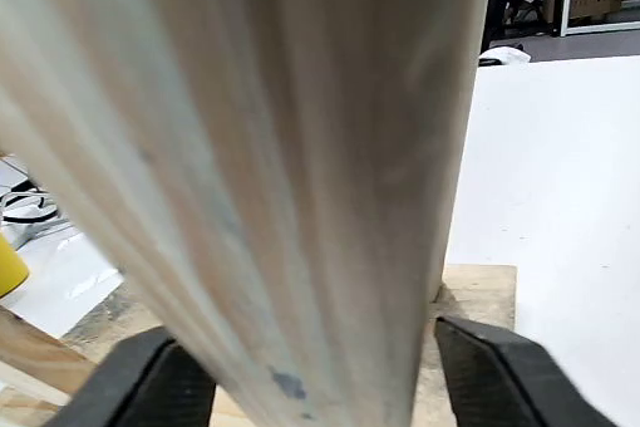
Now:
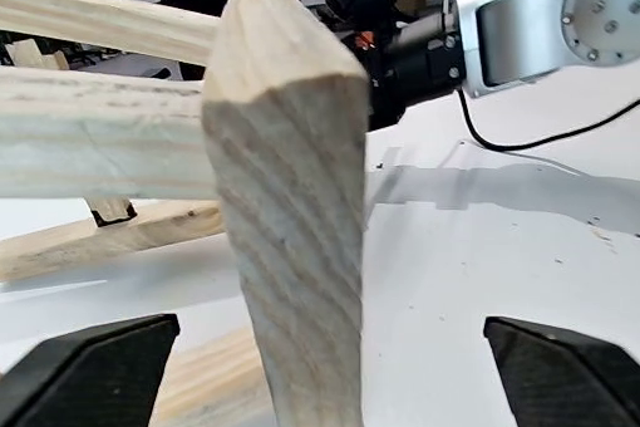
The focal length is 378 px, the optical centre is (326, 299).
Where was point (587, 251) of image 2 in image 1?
out of view
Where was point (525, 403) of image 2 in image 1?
on the gripper
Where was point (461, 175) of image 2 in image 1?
out of view
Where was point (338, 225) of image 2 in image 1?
moved
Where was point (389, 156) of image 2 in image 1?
out of view
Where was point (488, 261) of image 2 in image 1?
out of view
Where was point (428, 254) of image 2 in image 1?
out of view
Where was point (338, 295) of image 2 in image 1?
moved
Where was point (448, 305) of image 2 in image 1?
out of view
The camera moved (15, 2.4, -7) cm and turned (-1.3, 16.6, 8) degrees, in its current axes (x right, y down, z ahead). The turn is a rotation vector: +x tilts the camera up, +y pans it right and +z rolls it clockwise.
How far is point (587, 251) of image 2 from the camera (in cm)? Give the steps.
Match in image 1: out of view, so can't triangulate
Depth ≈ 22.6 cm
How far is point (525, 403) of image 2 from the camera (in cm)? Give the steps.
Match in image 1: it moves with the camera, so can't triangulate
Depth ≈ 8.3 cm
